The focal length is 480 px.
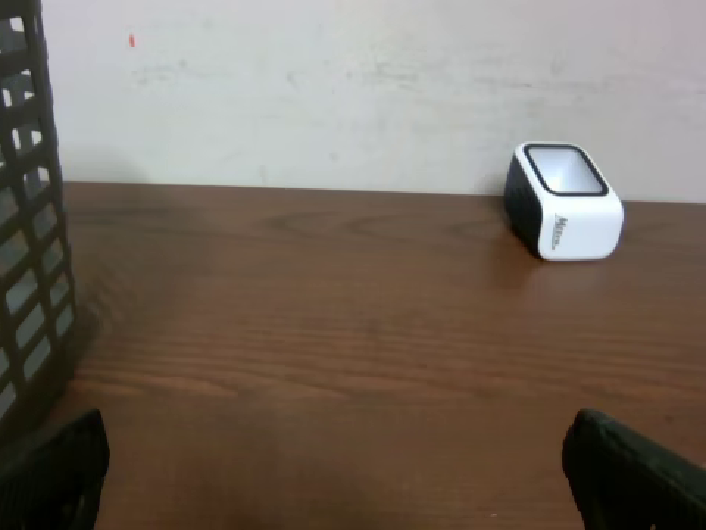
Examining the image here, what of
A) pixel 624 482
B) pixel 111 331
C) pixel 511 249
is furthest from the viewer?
pixel 511 249

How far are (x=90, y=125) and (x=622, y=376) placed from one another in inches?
23.45

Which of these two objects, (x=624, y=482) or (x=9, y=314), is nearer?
(x=624, y=482)

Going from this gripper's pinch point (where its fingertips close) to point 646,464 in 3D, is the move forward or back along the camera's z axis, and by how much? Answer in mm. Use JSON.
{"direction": "back", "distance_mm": 23}

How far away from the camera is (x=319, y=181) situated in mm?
604

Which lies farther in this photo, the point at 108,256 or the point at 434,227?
the point at 434,227

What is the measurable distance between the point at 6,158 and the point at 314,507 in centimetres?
23.2

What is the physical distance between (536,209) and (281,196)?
0.288 m

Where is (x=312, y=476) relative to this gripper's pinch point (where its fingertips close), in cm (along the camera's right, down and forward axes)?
(-1.9, 8.6, 17.4)

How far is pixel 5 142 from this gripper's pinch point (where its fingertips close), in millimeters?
218

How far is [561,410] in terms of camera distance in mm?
325

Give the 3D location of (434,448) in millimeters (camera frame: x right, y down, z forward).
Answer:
(49, 112, 292)

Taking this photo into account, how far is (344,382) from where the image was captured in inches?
13.08

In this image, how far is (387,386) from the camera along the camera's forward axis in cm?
33.1

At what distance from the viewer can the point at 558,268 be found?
482mm

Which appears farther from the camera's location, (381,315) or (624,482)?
(381,315)

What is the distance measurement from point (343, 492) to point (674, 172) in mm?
614

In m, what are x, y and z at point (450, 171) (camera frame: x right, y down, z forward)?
(0.123, -0.118, 0.609)

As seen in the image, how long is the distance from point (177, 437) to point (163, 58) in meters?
0.418

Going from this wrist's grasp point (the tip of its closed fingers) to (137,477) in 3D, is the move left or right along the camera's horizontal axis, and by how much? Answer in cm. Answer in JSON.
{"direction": "left", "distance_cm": 11.5}

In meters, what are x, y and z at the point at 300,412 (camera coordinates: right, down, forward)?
(-0.034, 0.095, 0.307)

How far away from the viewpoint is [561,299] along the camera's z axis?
0.437m

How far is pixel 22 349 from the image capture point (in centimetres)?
24.6

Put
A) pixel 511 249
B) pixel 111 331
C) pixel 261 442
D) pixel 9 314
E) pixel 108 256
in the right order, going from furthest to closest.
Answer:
pixel 511 249 > pixel 108 256 > pixel 111 331 > pixel 261 442 > pixel 9 314

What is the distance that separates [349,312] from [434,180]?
283mm

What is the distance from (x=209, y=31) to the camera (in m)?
0.506

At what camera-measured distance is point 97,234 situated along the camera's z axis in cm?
47.7
